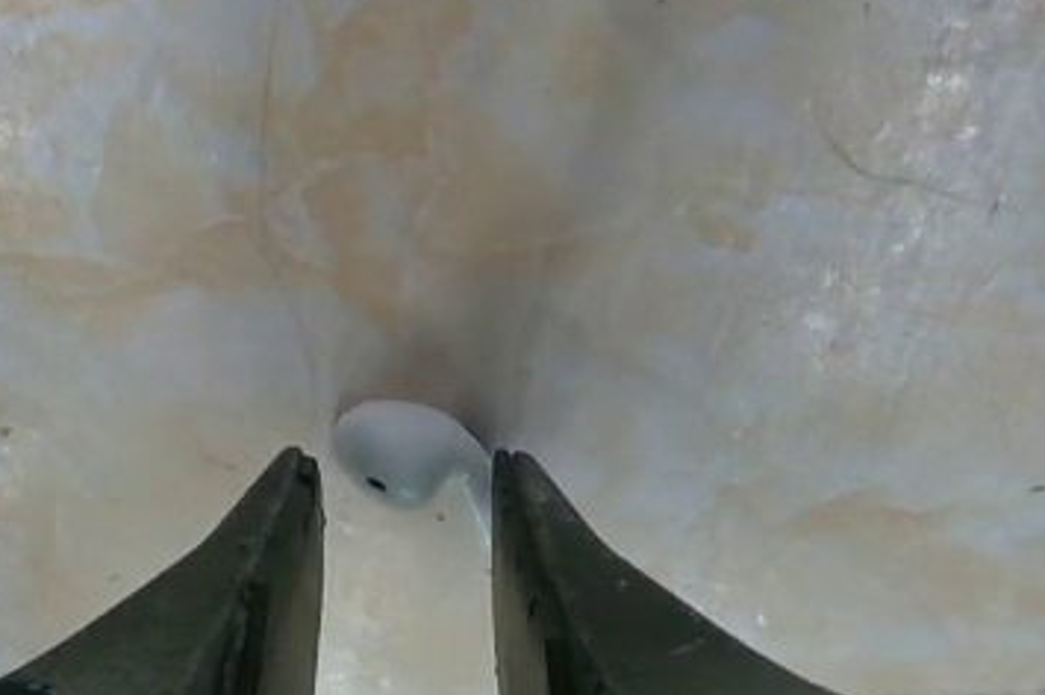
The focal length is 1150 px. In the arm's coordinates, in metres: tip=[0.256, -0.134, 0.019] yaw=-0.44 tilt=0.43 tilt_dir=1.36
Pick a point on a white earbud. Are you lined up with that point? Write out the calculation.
White earbud: at (401, 449)
Where the gripper would land: (414, 452)
Error right in the picture ≈ -0.002 m
Error up in the picture ≈ 0.000 m
Picture right, in the arm's axes = (cos(yaw), sin(yaw)) = (cos(-0.44), sin(-0.44)) = (0.905, -0.426)
Picture up, in the arm's axes = (-sin(yaw), cos(yaw)) = (0.426, 0.905)
Move = error right × picture right + error up × picture up = -0.002 × (0.905, -0.426) + 0.000 × (0.426, 0.905) = (-0.002, 0.001) m
New position = tip + move = (0.256, -0.134) + (-0.002, 0.001) = (0.254, -0.133) m
Length of the move = √((-0.002)² + 0.001²) = 0.002 m
Lined up (within 0.02 m)? 0.002 < 0.02, so yes
